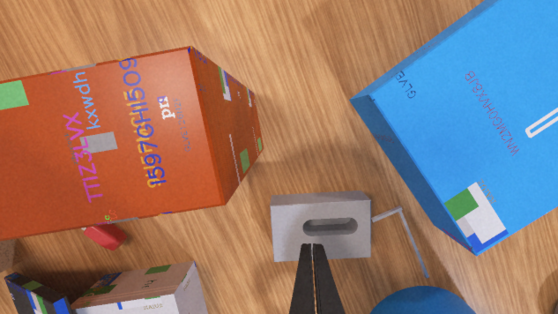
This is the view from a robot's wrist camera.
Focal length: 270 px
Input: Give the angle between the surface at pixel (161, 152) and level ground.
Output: 0 degrees
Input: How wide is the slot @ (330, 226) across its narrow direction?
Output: 1.1 cm
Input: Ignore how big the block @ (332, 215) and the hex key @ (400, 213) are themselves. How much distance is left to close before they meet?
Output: 0.6 cm
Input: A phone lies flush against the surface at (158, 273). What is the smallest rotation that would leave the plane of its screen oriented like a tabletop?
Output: 90 degrees
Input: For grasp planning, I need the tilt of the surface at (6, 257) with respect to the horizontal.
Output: 90 degrees
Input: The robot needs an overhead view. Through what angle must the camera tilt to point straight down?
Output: 8 degrees
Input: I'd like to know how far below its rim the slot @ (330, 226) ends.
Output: 1.7 cm
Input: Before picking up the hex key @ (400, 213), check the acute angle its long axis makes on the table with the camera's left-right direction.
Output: 64 degrees
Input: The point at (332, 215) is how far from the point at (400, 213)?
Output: 5.3 cm
